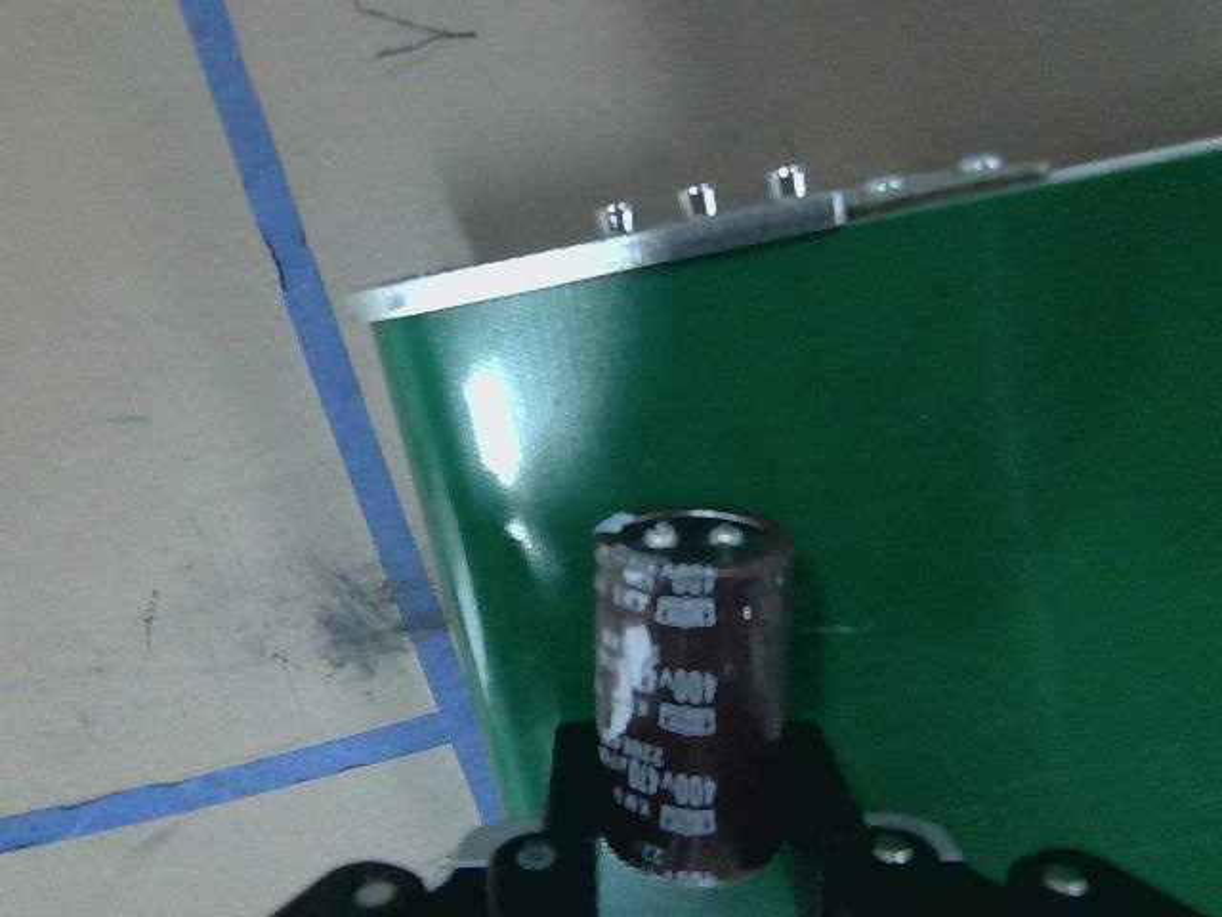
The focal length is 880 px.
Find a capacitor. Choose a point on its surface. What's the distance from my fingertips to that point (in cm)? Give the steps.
Where the fingertips would meet: pixel (684, 778), depth ≈ 16.0 cm
Capacitor: pixel (694, 581), depth ≈ 12.6 cm
Ahead = object depth − fingertip depth = 12.6 − 16.0 = -3.4 cm
Right of the fingertips ≈ -0.1 cm
Down from the fingertips ≈ -4.1 cm
Total distance = √(ahead² + right² + down²) = √((-3.4)² + (-0.1)² + (-4.1)²) = 5.3 cm
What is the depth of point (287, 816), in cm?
25.0
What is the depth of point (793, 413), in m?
0.148
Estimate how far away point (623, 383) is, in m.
0.146
